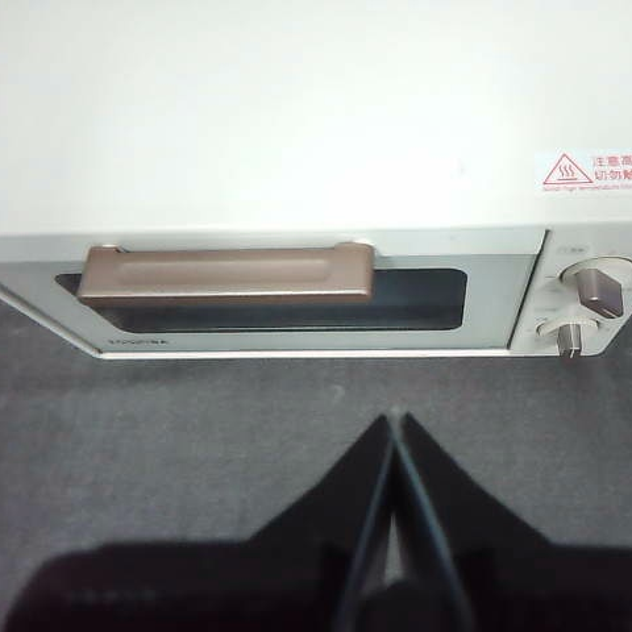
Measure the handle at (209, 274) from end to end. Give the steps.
Actual size ≈ 13.2 cm
Endpoints: (81, 277), (371, 272)
Apparent size = √((371 - 81)² + (277 - 272)²) = 290 px
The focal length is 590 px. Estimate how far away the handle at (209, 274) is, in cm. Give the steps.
Depth = focal length · actual size / apparent size = 590 · 13.2 / 290 = 26.9 cm
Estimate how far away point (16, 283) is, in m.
0.32
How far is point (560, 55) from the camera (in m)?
0.28
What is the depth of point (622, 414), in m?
0.43
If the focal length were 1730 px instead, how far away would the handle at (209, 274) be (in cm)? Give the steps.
Depth = focal length · actual size / apparent size = 1730 · 13.2 / 290 = 78.7 cm
